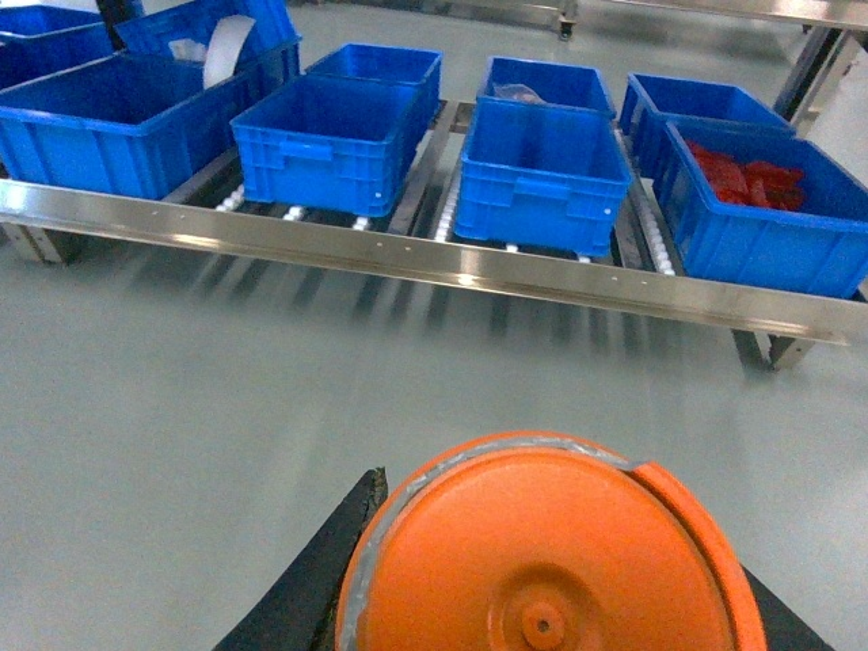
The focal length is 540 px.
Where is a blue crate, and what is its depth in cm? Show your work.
Location: (549, 202)
Endpoints: (463, 165), (627, 188)
Apparent size = √((627 - 463)² + (188 - 165)²) = 166 px
True size ≈ 30.8 cm
Depth = focal length · true size / apparent size = 540 · 30.8 / 166 = 100.2 cm
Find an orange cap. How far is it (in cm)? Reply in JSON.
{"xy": [525, 541], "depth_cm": 6.5}
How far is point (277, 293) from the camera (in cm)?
147.7
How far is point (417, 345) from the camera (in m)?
1.374
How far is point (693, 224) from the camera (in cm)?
107.5
